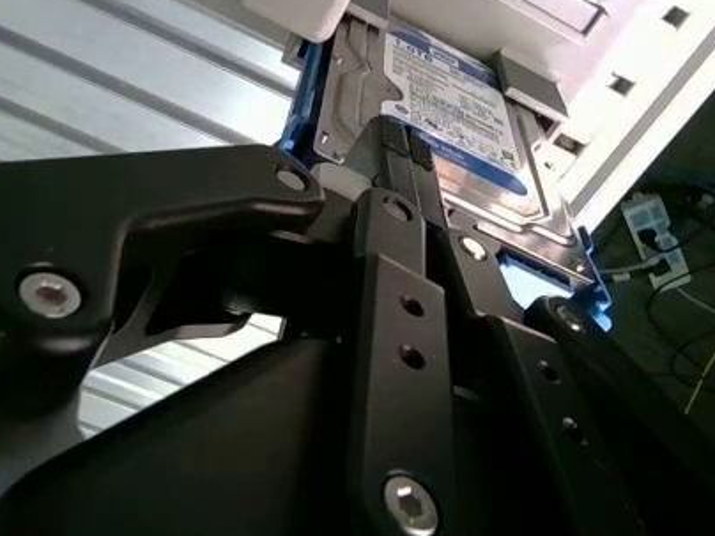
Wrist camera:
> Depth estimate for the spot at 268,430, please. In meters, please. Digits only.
0.076
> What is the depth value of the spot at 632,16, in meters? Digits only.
0.316
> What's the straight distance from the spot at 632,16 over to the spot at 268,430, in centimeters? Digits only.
30.7
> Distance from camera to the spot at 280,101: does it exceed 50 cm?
no
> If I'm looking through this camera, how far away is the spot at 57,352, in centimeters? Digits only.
6.8
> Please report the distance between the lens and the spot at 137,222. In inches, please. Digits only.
3.4
